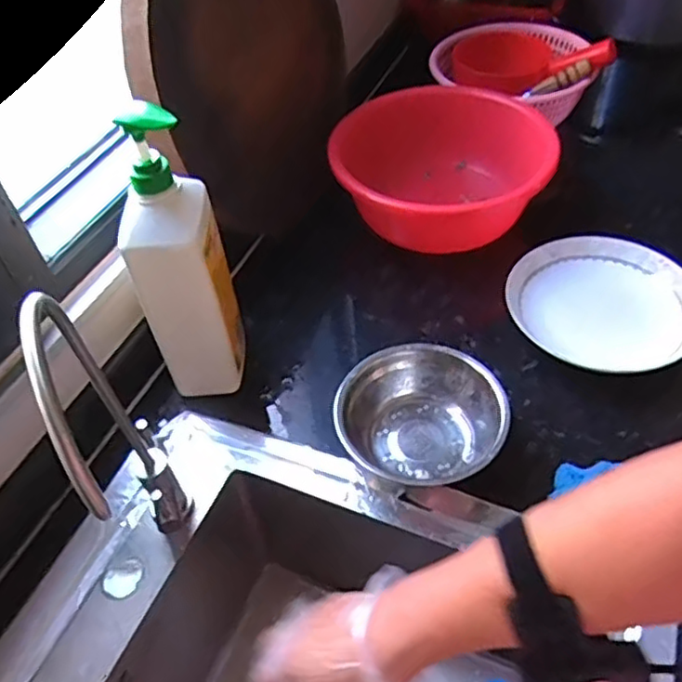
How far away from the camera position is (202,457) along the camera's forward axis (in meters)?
0.653

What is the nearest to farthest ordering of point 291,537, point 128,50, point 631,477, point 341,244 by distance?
point 631,477 < point 128,50 < point 291,537 < point 341,244

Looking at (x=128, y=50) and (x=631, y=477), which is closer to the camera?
(x=631, y=477)

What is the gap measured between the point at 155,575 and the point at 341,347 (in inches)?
12.05

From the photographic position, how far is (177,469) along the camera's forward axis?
64.9 centimetres

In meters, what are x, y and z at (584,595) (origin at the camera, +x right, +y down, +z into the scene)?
(0.122, 0.127, 0.324)

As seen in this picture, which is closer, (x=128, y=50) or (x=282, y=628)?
(x=282, y=628)

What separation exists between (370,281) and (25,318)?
0.503m

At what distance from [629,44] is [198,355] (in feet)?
3.204

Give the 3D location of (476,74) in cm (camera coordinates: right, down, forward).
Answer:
(20.2, -39.9, 97.0)

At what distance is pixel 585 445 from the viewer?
62.7 centimetres

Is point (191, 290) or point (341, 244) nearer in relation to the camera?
point (191, 290)

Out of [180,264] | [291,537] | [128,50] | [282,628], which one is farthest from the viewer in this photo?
[291,537]

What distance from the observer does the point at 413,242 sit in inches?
31.50

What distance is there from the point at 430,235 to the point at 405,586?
46.4cm

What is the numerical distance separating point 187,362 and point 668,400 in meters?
0.468

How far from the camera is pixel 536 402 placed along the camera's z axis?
2.191 feet

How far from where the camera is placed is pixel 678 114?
3.806ft

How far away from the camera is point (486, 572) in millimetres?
358

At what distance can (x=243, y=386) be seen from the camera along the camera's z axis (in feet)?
2.293

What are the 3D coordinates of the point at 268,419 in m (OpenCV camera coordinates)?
(-0.076, 0.082, 0.677)

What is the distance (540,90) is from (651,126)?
394 mm

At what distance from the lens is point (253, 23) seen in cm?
74.6
